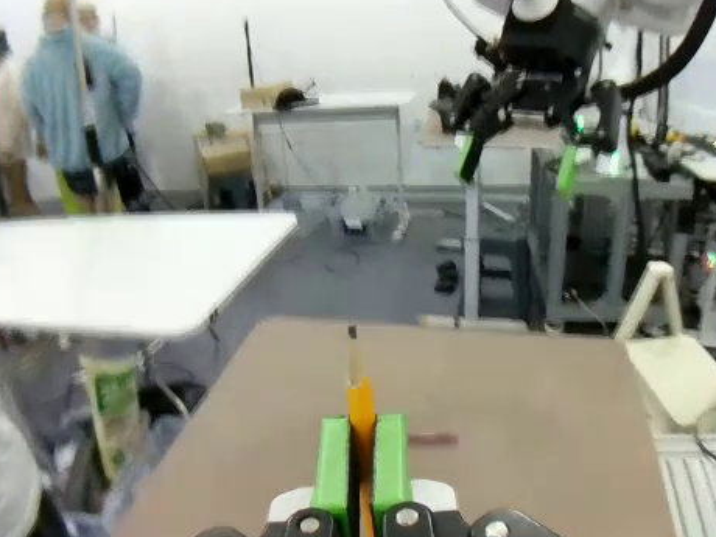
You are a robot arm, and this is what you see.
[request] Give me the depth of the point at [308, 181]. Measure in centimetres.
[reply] 445.0 cm
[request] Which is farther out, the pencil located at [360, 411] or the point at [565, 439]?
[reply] the point at [565, 439]
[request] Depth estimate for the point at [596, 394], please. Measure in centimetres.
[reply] 70.3 cm
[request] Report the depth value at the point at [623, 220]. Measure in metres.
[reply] 2.147 m
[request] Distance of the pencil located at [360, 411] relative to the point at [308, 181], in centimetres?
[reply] 438.9 cm
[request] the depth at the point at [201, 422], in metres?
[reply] 0.707 m
